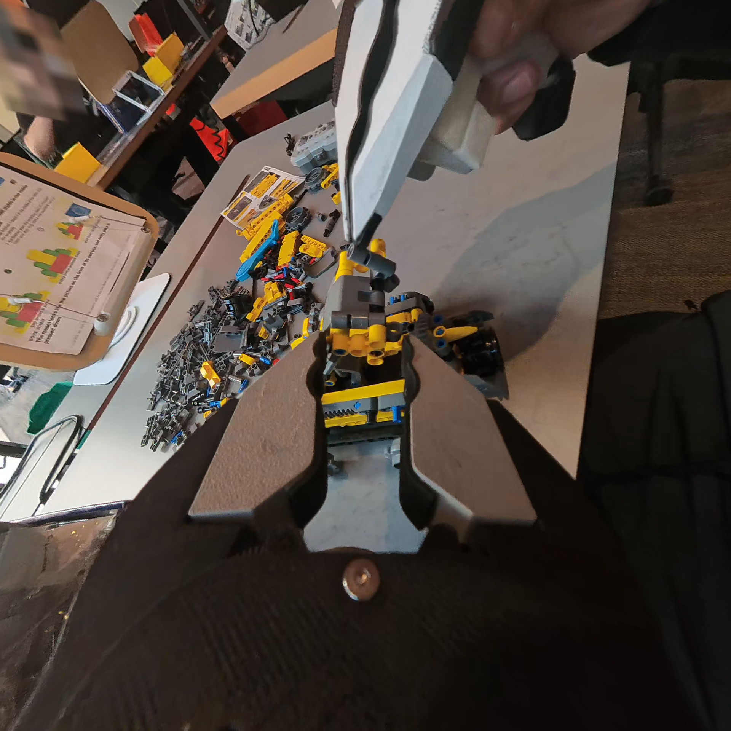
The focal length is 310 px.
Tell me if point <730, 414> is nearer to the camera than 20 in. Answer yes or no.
Yes.
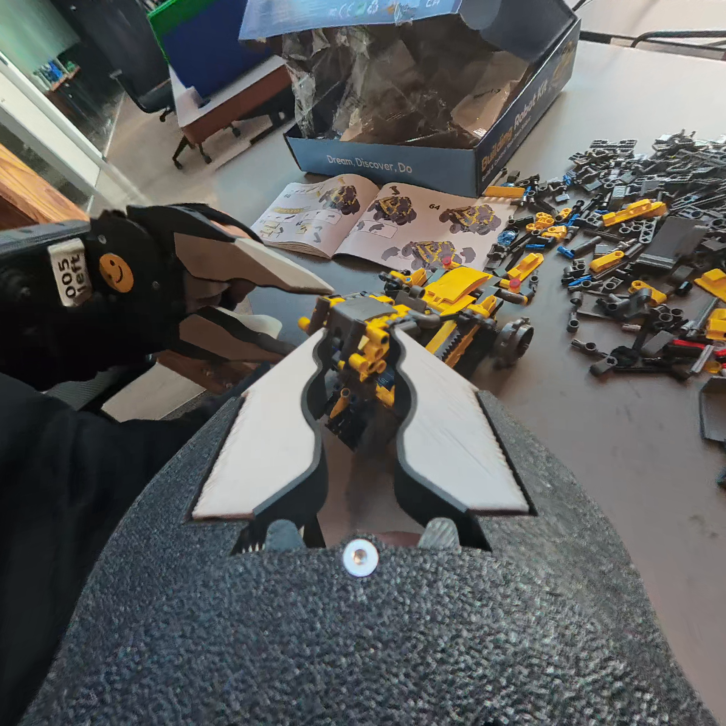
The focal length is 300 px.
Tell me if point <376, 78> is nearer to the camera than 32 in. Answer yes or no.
Yes.
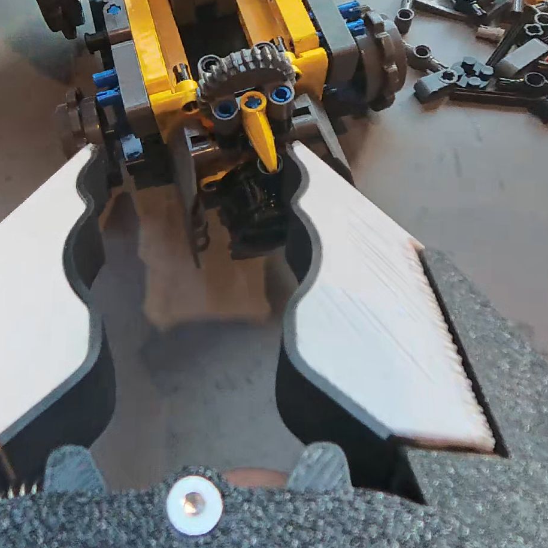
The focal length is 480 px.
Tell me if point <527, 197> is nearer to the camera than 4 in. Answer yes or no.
No.
